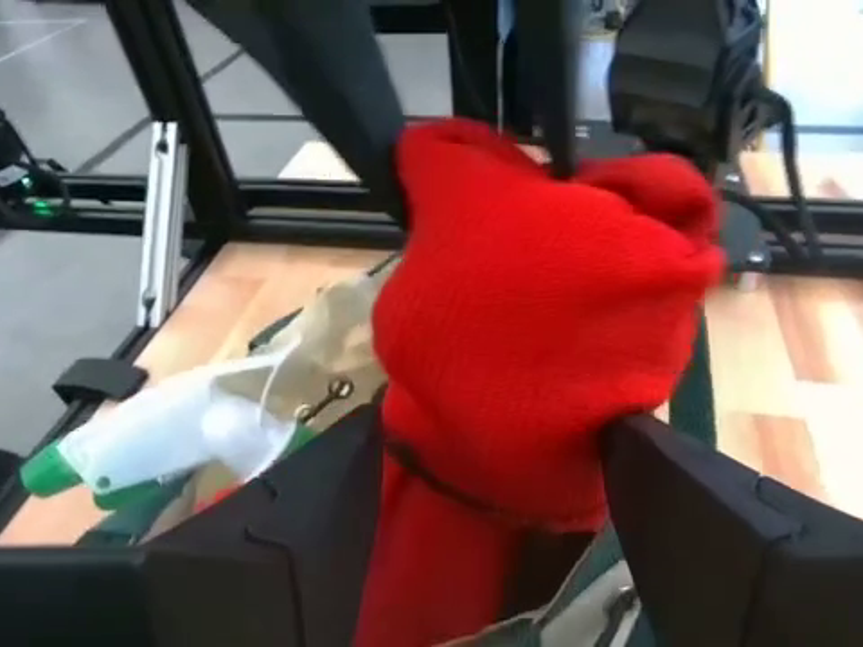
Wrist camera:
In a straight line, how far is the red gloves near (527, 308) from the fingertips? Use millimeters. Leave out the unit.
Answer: 25
